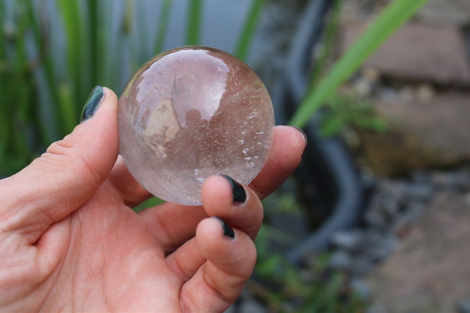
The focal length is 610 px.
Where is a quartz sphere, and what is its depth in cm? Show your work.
Location: (194, 122)
Opposite edges: (124, 159), (263, 85)
Size in pixels = √((263 - 124)² + (159 - 85)²) = 157 px
Physical size ≈ 5.6 cm
Depth = focal length × physical size / size in pixels = 610 × 5.6 / 157 = 21.8 cm
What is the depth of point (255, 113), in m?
0.217
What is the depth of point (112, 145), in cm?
23.1
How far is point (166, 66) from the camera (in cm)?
21.7
